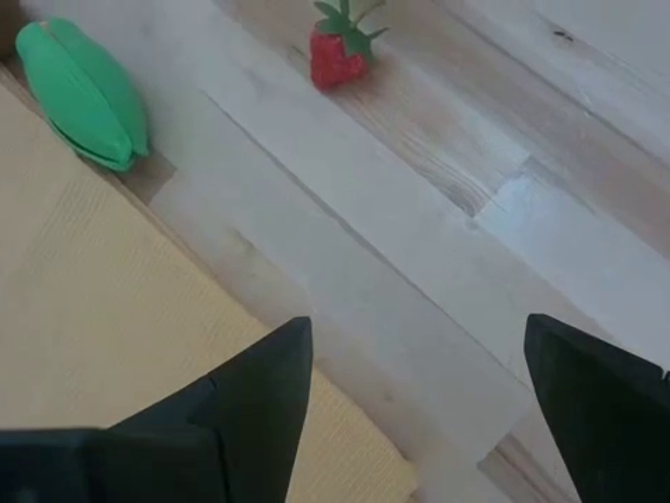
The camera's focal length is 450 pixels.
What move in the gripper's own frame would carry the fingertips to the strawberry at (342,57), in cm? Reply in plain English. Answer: For the tool tip to get to the strawberry at (342,57), move it 2.8 cm to the left, 6.8 cm up and 15.2 cm forward.
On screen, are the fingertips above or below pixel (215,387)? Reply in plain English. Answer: In the image, the fingertips are above pixel (215,387).
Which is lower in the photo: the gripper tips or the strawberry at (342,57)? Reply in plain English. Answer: In the photo, the gripper tips appear lower than the strawberry at (342,57).
